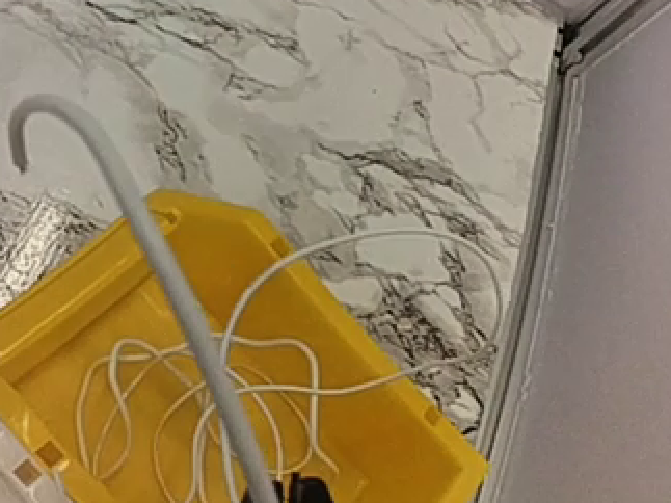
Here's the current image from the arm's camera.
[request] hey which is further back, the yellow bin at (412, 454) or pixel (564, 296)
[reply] pixel (564, 296)
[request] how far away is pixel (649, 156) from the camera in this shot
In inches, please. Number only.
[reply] 17.4
